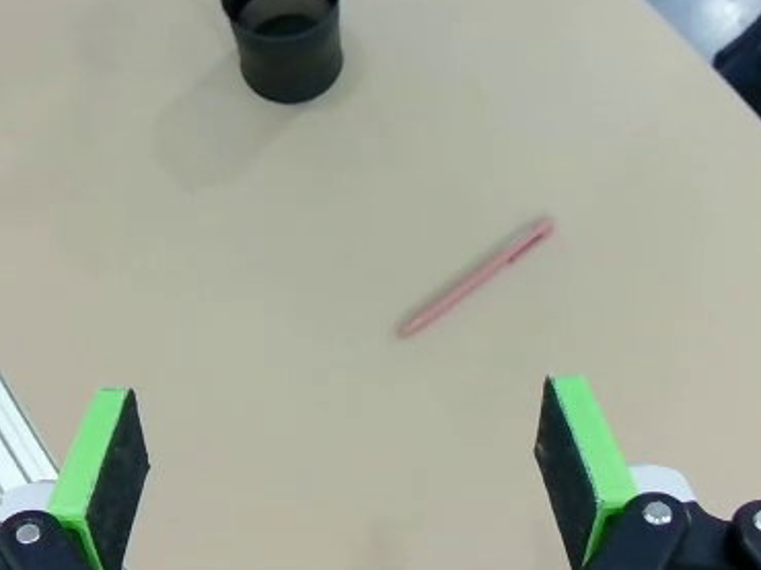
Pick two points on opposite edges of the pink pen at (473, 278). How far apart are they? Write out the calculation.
Actual size ≈ 13.9 cm
Edges: (400, 334), (551, 220)
Size in pixels = √((551 - 400)² + (334 - 220)²) = 189 px
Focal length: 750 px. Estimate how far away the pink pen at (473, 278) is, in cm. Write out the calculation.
Depth = focal length × actual size / size in pixels = 750 × 13.9 / 189 = 55.2 cm
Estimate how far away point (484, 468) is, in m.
0.483
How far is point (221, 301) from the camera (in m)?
0.530
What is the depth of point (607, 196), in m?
0.545
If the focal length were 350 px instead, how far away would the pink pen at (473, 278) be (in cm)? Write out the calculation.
Depth = focal length × actual size / size in pixels = 350 × 13.9 / 189 = 25.7 cm
